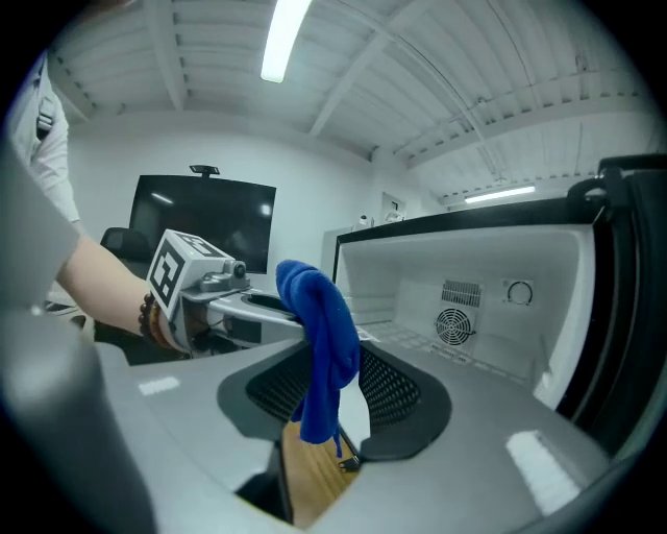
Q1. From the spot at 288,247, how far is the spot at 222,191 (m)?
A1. 0.84 m

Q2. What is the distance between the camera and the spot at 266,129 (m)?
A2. 1.46 m

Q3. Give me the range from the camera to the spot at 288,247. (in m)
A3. 1.65 m

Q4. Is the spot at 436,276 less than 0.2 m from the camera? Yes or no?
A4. No

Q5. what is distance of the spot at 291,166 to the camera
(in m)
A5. 1.63 m

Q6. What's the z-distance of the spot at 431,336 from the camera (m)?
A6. 0.33 m

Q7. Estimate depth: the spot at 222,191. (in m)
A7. 1.03 m

